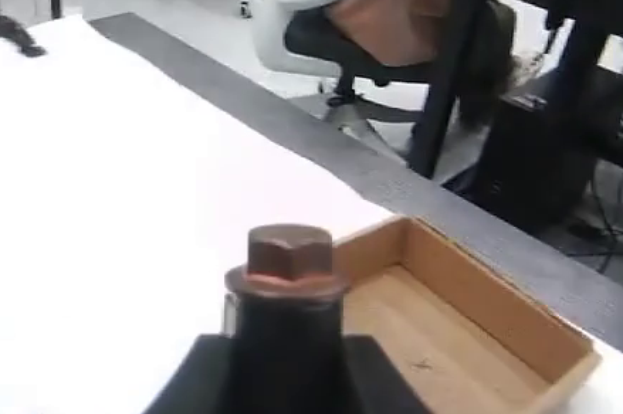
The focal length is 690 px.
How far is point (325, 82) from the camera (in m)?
2.238
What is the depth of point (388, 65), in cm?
167.0
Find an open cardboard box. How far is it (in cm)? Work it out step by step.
Pixel: (457, 338)
Edge pixels: (357, 234), (548, 412)
Apparent size = √((548 - 357)² + (412 - 234)²) = 261 px
Physical size ≈ 15.9 cm
Distance from the camera = focal length · physical size / apparent size = 690 · 15.9 / 261 = 42.0 cm
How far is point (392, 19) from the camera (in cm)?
157.9
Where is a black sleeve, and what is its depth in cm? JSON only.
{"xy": [283, 382], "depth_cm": 10.5}
